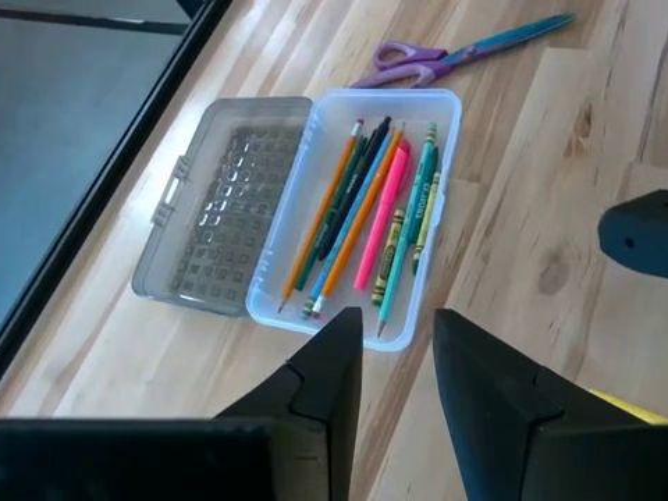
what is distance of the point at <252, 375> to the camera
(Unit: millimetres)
I'd estimate 373 millimetres.

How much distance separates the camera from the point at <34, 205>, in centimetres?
Around 230.4 centimetres.

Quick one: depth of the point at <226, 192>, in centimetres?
It's about 45.9 centimetres away.

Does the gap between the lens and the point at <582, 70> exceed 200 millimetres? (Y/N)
Y.

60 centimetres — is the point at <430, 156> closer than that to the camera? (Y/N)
Y.

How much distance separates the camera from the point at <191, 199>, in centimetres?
Around 48.0 centimetres.

